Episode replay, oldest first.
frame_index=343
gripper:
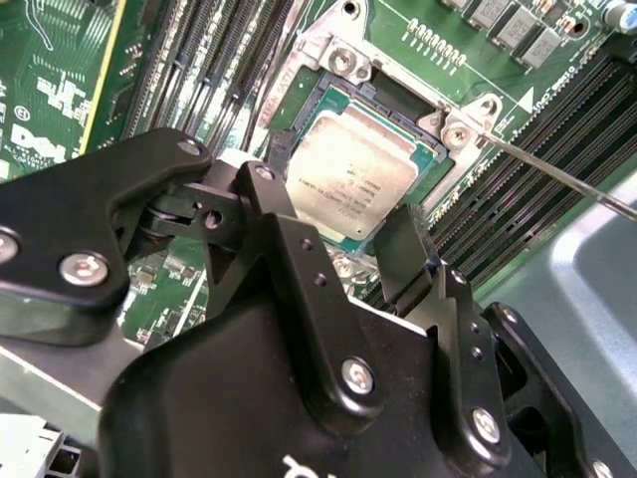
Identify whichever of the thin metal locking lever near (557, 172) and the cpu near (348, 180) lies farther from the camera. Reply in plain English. Between the thin metal locking lever near (557, 172) and the cpu near (348, 180), the object deeper in the scene is the cpu.
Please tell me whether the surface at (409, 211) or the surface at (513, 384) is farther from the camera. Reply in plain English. Comparing the surface at (513, 384) and the surface at (409, 211), the more distant object is the surface at (409, 211).
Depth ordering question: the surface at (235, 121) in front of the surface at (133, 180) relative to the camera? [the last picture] nope
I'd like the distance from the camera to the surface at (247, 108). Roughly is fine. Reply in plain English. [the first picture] The surface at (247, 108) sits 13 cm from the camera.
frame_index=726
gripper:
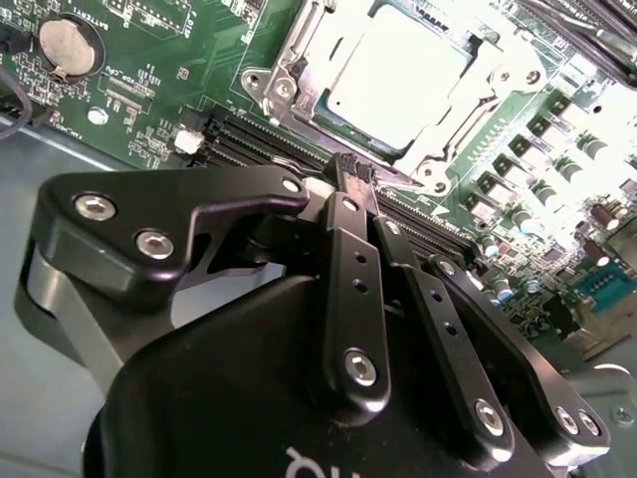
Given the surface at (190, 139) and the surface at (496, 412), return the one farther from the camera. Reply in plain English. Looking at the surface at (190, 139) and the surface at (496, 412), the one further back is the surface at (190, 139).
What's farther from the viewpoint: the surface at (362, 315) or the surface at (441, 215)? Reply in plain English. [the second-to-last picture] Depth comparison of the surface at (362, 315) and the surface at (441, 215): the farther is the surface at (441, 215).
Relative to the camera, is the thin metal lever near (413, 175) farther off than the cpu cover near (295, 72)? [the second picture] yep
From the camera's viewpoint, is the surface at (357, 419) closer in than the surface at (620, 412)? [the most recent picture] yep
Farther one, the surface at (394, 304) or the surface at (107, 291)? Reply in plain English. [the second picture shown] Between the surface at (394, 304) and the surface at (107, 291), the more distant from the lens is the surface at (394, 304).
